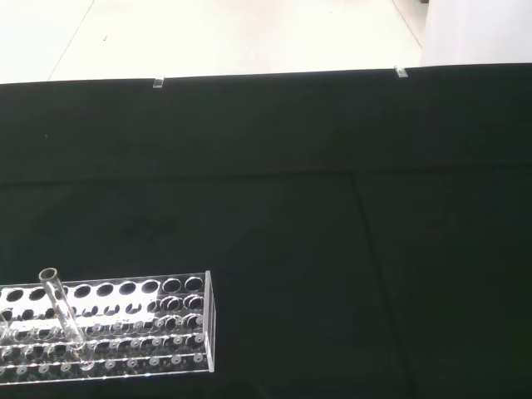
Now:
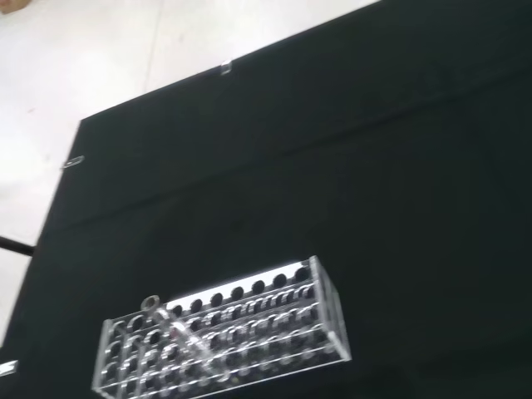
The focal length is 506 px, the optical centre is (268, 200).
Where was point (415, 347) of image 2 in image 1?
[272, 371]
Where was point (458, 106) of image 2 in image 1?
[352, 182]
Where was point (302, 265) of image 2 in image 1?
[195, 276]
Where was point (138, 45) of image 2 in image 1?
[58, 28]
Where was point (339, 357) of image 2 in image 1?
[205, 367]
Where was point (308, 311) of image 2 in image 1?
[188, 320]
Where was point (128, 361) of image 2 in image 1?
out of view
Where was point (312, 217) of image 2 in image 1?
[209, 239]
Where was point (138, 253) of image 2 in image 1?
[23, 229]
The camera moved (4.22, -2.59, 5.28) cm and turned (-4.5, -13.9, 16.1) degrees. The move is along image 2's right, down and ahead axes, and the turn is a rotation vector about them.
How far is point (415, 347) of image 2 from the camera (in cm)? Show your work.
Same point in image 1: (272, 371)
Lens distortion: small
Corrected for the turn = (272, 371) rotated by (4.5, 13.9, -16.1) degrees = (438, 309)
Shift in y = 309 - 347 = -38 px
Pixels from centre = 309 - 200 = 109 px
Depth = (focal length * move down - pixels from centre * move ahead) / shift = (506 * (-2.59) - 109 * 5.28) / (-38) = (-1310.54 - 575.52) / (-38) = -1886.06 / (-38) = 49.6 cm
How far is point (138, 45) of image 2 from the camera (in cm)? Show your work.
Same point in image 1: (58, 28)
Lens distortion: small
Corrected for the turn = (58, 28) rotated by (4.5, 13.9, -16.1) degrees = (145, 44)
Shift in x = 145 - 138 = 7 px, too small to triangulate
Depth ≈ 306.8 cm
